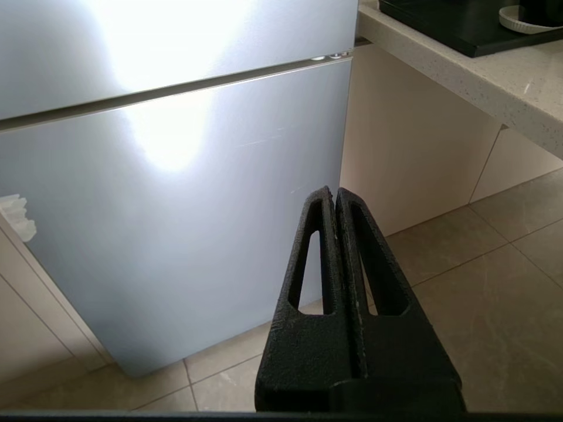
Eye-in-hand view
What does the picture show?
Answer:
A black gripper points toward a silvery, fridge-like appliance beside a speckled counter, above a tiled floor.
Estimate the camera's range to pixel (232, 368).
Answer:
107.5 cm
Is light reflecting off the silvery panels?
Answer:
Yes, there are bright reflections on the silvery panels.
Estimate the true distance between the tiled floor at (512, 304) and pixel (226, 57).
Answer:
114.8 cm
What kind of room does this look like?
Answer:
A kitchen
